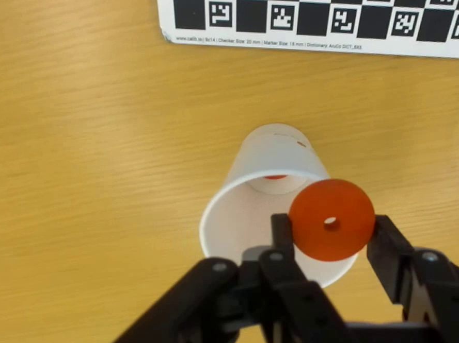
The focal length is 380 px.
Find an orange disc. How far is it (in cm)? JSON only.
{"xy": [332, 198], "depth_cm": 15.8}
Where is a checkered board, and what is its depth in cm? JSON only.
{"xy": [353, 44], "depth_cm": 25.4}
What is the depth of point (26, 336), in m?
0.41
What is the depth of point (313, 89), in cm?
27.5
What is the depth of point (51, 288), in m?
0.37
